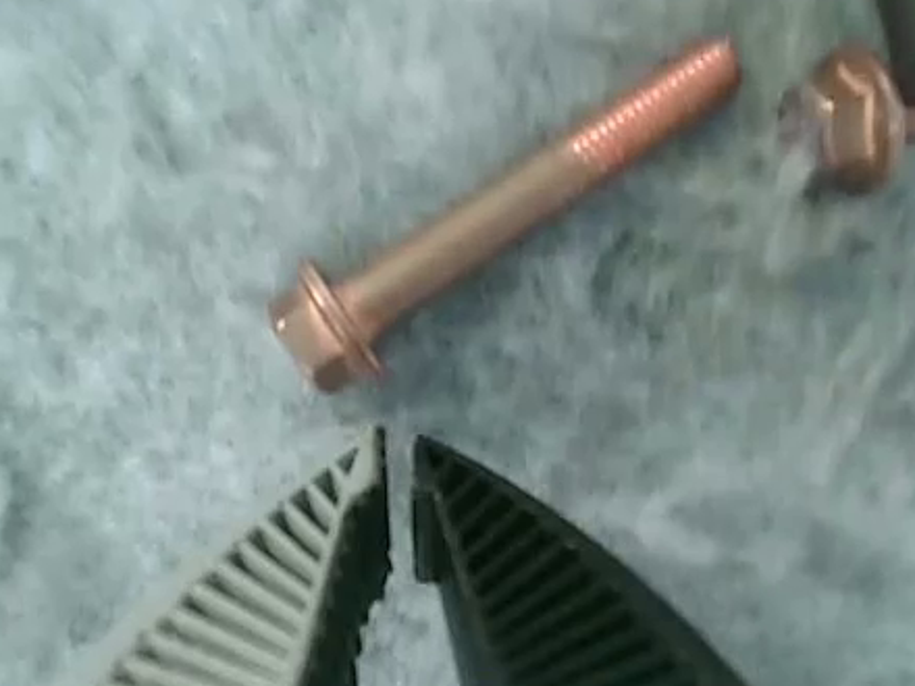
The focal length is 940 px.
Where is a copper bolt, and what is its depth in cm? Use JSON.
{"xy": [514, 204], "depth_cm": 12.8}
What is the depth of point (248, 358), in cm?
13.8
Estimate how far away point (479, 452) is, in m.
0.142
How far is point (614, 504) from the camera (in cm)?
14.5
